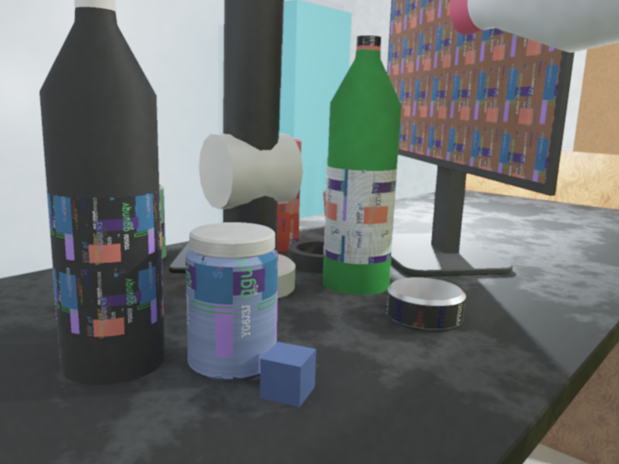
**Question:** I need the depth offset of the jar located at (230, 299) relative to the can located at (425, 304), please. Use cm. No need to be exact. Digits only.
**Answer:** -13

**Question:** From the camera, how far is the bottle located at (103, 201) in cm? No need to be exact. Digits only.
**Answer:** 41

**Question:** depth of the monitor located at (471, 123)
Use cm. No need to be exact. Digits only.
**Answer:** 74

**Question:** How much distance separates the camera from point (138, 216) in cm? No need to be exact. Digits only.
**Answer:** 43

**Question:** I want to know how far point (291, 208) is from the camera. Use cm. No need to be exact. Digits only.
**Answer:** 85

